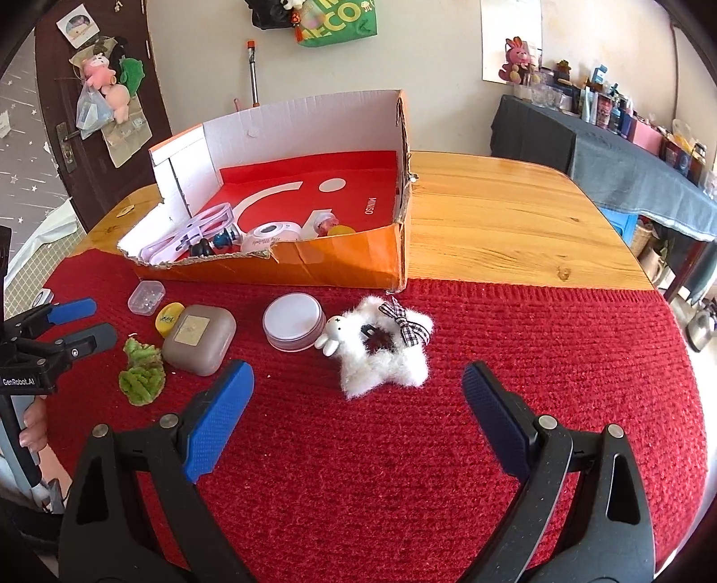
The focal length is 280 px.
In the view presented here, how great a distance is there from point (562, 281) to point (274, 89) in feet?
4.602

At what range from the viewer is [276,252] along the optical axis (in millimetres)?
157

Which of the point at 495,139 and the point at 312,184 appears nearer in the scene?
the point at 312,184

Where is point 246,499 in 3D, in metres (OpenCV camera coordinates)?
(-0.055, 0.106, 0.099)

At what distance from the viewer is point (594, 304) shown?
6.14 inches

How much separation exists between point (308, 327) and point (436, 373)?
3.11 inches

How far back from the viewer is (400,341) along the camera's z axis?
14.6 centimetres

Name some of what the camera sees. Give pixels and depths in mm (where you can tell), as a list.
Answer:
- wooden table (502,215): 256 mm
- white star plush (385,354): 141 mm
- round white tin (293,320): 166 mm
- dark-clothed side table (627,166)

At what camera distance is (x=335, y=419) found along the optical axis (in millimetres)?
131

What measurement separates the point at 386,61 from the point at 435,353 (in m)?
1.258

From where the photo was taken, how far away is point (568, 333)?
14.5cm

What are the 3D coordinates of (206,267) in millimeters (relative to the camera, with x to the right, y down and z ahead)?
(-107, -13, 177)

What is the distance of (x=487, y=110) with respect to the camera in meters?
0.976

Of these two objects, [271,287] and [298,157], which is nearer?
[271,287]

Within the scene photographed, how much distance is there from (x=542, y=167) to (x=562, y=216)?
0.174 meters

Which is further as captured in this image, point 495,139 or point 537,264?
point 495,139

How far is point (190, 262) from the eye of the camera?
16.5 cm

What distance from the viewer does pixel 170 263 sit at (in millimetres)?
173
